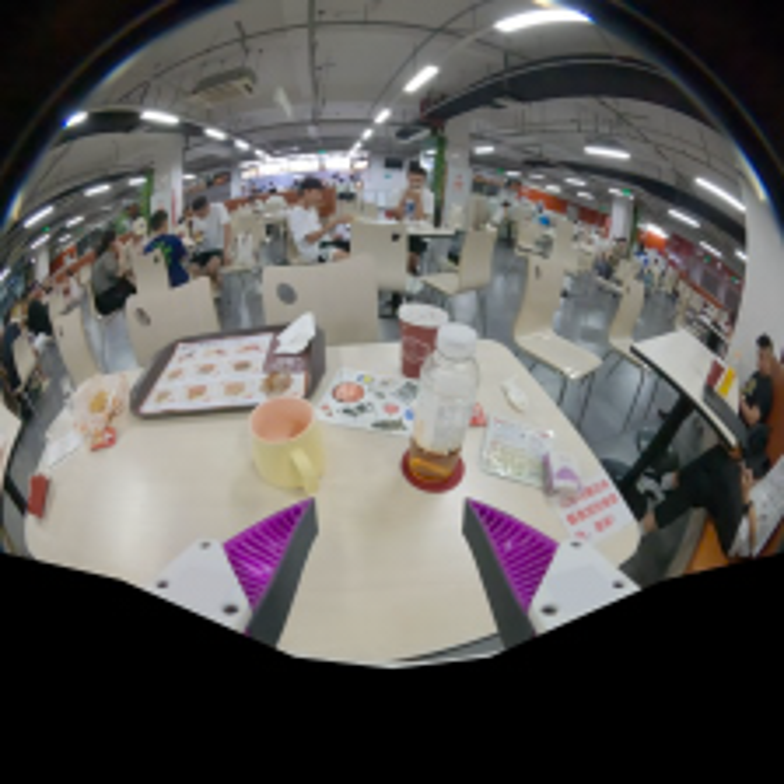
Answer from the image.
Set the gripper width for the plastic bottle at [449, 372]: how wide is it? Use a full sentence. The plastic bottle at [449, 372] is roughly 5.6 cm across.
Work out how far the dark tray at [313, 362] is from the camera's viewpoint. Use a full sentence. The dark tray at [313, 362] lies at roughly 56.2 cm from the camera.
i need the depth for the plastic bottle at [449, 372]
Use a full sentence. Measured from the camera, the plastic bottle at [449, 372] is 30.1 cm away.
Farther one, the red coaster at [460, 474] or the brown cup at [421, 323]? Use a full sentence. Given the red coaster at [460, 474] and the brown cup at [421, 323], the farther one from the lens is the brown cup.
